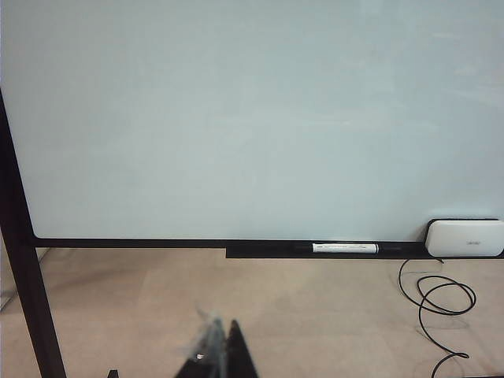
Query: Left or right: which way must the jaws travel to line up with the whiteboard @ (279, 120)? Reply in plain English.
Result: From the hand's current position, the whiteboard @ (279, 120) is to the right.
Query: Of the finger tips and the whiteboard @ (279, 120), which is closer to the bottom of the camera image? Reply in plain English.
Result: The finger tips are closer to the bottom edge than the whiteboard @ (279, 120).
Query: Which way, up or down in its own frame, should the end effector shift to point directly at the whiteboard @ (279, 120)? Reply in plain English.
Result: In the end effector's frame, pointing straight at the whiteboard @ (279, 120) requires the gripper to move down.
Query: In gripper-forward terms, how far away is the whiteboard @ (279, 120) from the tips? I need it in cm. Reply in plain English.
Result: The gripper's remaining advance to be level with the whiteboard @ (279, 120) is 42.2 centimetres.
